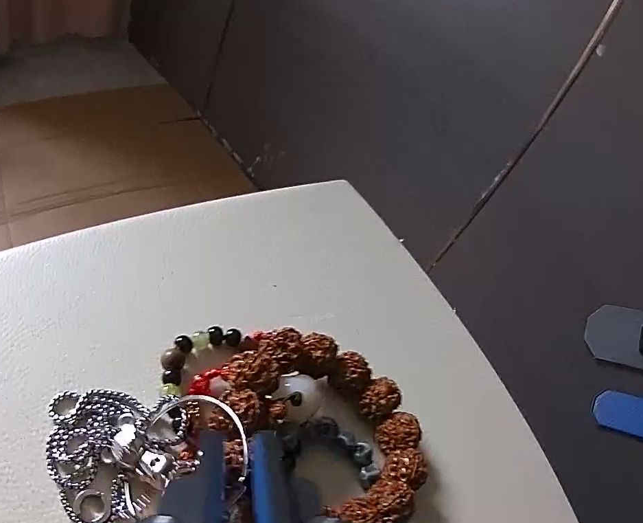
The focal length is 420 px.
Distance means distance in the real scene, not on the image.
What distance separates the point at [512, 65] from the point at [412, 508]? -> about 55.7 cm
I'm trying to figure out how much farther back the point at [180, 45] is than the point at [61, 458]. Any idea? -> about 98.9 cm
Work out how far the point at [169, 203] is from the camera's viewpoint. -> about 85.2 cm
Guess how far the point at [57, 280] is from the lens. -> about 16.2 cm
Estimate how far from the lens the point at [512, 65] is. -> about 49.3 cm
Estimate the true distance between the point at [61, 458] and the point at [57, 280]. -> about 8.2 cm
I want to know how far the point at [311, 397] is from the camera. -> about 15.2 cm
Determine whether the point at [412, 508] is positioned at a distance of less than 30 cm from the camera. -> yes
